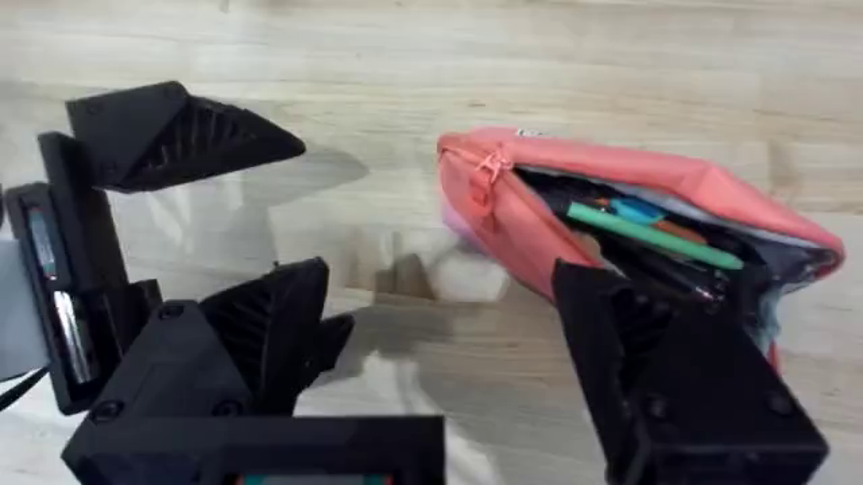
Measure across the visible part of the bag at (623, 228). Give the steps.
Physical size: about 22.2 cm
Edge pixels: (442, 183), (820, 277)
Size in the image = sqrt((820 - 442)^2 + (277 - 183)^2) = 390 px
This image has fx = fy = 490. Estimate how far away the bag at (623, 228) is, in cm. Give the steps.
Depth = focal length * physical size / size in the image = 490 * 22.2 / 390 = 27.9 cm
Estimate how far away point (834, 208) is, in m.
0.32
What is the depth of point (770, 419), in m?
0.10
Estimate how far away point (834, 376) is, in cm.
31.1
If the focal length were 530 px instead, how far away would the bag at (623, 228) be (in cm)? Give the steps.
Depth = focal length * physical size / size in the image = 530 * 22.2 / 390 = 30.2 cm
